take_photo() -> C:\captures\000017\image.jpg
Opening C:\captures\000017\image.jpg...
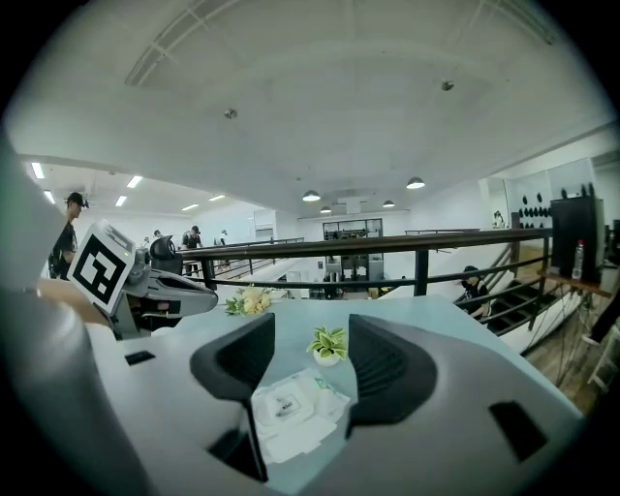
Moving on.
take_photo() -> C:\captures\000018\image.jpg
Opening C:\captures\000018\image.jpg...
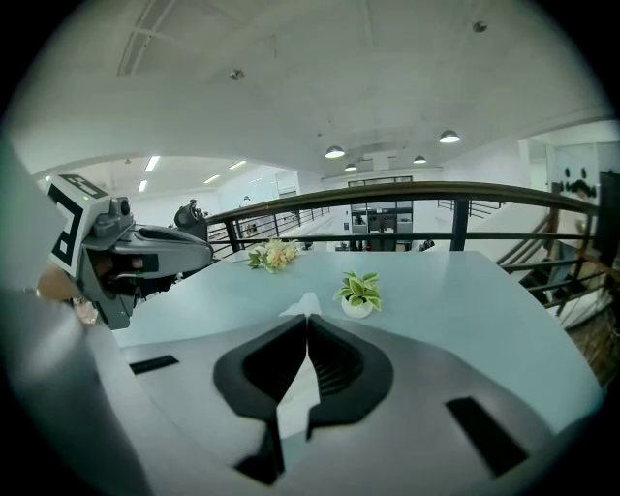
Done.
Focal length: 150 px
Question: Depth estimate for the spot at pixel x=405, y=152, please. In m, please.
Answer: 4.42

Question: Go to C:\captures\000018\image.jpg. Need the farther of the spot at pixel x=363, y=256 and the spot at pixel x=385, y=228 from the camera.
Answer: spot at pixel x=385, y=228

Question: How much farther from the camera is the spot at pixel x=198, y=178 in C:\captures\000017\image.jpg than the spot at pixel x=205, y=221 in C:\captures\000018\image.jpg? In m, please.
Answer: 1.35

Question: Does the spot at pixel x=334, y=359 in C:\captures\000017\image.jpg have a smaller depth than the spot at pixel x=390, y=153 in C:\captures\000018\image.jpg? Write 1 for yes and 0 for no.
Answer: 1

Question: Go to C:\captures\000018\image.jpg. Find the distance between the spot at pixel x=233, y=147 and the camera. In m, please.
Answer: 2.55

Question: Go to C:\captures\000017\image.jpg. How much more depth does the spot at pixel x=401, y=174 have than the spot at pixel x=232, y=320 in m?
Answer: 3.94

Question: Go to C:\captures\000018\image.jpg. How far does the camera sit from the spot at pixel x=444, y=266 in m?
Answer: 0.36

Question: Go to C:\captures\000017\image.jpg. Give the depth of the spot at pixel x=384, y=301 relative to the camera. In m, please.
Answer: 0.57

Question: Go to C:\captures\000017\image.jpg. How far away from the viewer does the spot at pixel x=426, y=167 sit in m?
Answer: 3.60

